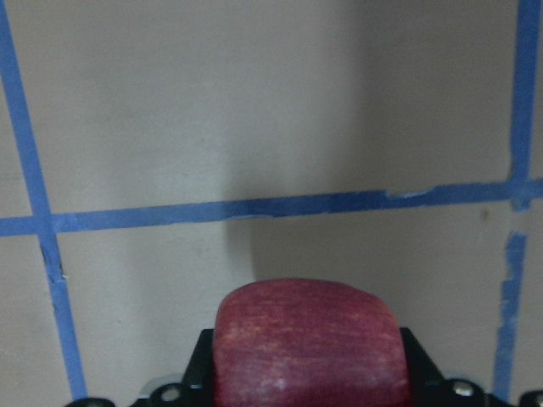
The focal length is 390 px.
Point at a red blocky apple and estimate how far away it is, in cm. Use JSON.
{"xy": [299, 342], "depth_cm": 13.5}
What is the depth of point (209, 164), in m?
0.195
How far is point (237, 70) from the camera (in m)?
0.184
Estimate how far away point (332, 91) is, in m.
0.184
